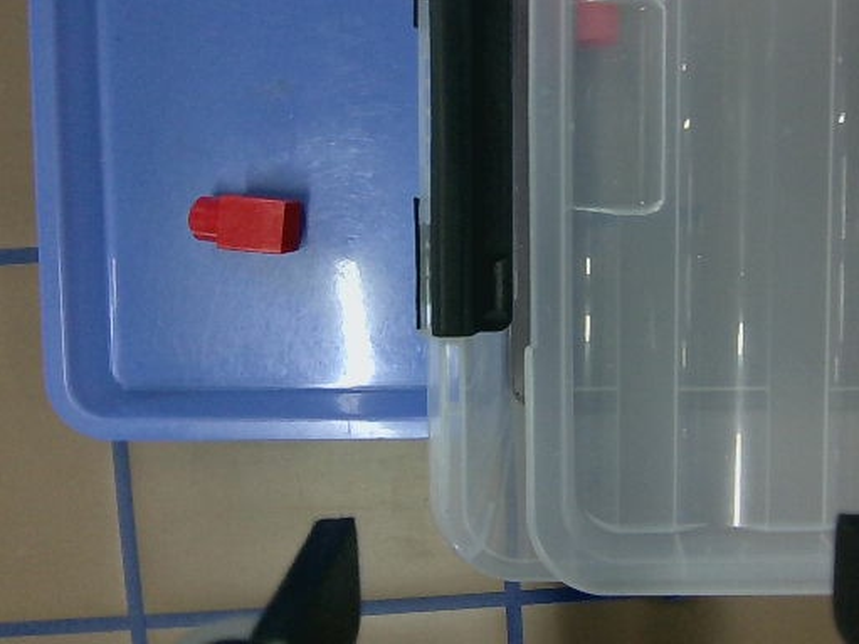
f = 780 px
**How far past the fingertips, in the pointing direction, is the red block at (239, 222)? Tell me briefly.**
The red block at (239, 222): 0.297 meters.

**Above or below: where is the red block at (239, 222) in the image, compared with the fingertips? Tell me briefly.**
In the image, the red block at (239, 222) is above the fingertips.

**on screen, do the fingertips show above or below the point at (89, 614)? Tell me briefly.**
The fingertips appear above the point at (89, 614) in the camera image.

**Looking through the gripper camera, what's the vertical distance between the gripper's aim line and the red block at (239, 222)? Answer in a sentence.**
The red block at (239, 222) is 0.039 meters up.

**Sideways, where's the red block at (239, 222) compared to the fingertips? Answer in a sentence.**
It comes to 0.187 meters left.

